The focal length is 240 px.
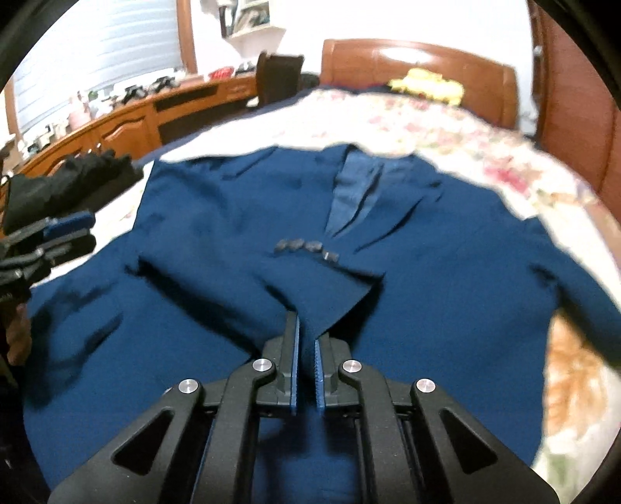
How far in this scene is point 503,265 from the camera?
163mm

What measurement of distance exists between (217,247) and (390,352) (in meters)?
0.159

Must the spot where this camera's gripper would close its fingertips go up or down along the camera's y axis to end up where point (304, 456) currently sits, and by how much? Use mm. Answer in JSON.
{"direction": "down", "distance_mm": 64}

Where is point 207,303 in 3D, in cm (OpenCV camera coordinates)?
(-6.4, 3.1, 14.9)

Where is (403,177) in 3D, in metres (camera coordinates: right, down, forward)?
(0.152, -0.121, 0.327)

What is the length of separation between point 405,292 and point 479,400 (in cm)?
10.1

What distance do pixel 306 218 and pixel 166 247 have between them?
146 mm

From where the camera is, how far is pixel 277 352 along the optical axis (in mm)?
86

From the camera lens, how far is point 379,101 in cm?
109.3

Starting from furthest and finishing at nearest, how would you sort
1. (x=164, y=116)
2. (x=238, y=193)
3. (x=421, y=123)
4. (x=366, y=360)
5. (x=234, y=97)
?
(x=234, y=97) → (x=164, y=116) → (x=421, y=123) → (x=238, y=193) → (x=366, y=360)

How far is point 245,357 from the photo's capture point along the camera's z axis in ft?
0.449

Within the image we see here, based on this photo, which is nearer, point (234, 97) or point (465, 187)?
point (465, 187)

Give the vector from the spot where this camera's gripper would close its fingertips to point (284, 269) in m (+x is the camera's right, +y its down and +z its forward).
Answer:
(-0.014, -0.028, 0.034)

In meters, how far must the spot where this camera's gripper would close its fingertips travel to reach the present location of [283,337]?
0.035

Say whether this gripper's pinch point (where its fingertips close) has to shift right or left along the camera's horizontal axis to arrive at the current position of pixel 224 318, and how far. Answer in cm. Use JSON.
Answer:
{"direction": "left", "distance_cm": 5.2}

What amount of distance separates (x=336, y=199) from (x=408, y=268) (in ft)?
0.437

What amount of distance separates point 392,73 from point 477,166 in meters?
1.346

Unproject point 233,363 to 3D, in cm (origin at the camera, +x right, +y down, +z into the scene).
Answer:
(-4.3, 6.6, 13.3)

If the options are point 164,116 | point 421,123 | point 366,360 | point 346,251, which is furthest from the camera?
point 164,116

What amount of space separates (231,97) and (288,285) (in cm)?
173.1

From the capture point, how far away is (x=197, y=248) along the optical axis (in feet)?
0.608

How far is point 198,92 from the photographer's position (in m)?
1.151

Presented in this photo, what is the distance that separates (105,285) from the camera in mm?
183

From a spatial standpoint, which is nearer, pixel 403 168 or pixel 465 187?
pixel 465 187

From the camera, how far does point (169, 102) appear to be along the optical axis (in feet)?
3.303

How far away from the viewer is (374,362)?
13.1 cm

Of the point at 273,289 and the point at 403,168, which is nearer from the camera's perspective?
the point at 273,289
